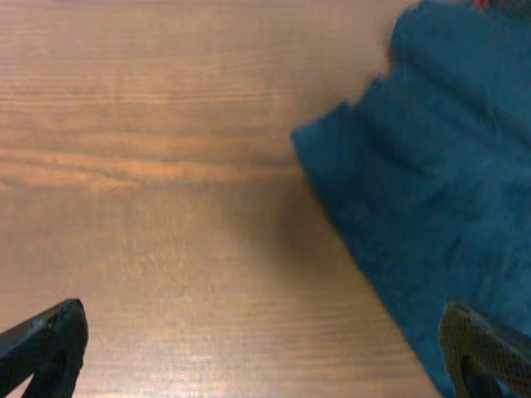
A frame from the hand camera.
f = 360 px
<question>Along the line the hand is pointing, how far ahead of the fingertips does the garment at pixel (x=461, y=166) lie? [cm] Roughly is fine. Format: JSON</question>
<answer>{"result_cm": 20}</answer>
<question>Give the lateral move that would center the gripper on the garment. [cm] Roughly is fine. Format: JSON Use signs: + is right.</question>
<answer>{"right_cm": 16}</answer>
